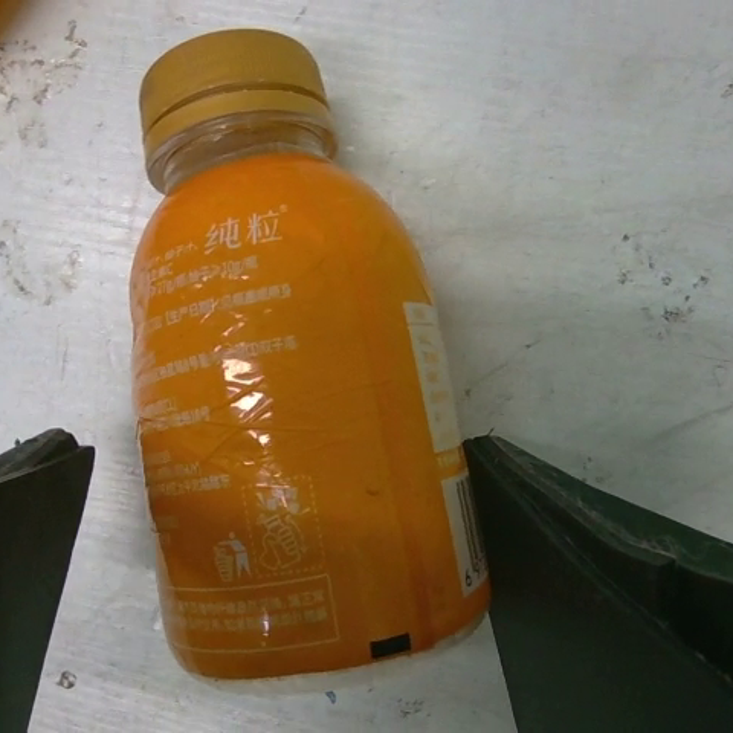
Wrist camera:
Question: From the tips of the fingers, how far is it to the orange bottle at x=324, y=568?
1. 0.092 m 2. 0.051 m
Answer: 2.

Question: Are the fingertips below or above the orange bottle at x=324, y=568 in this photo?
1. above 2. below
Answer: 1.

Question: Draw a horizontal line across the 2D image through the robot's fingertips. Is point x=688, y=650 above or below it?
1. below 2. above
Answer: 1.

